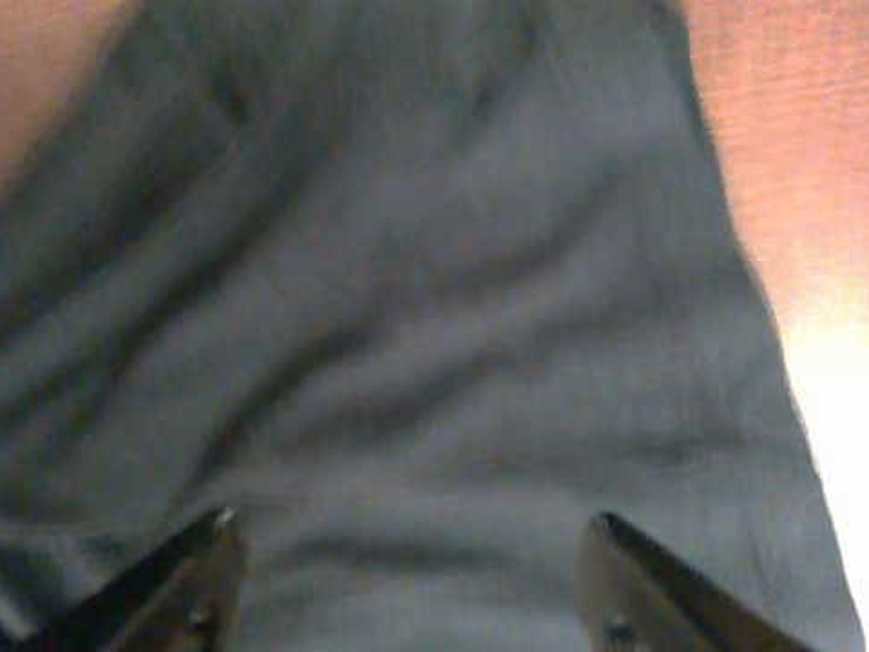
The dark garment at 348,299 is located 108 millimeters from the end effector's fingertips.
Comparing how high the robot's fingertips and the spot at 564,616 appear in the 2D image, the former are higher.
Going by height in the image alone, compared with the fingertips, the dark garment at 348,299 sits higher.
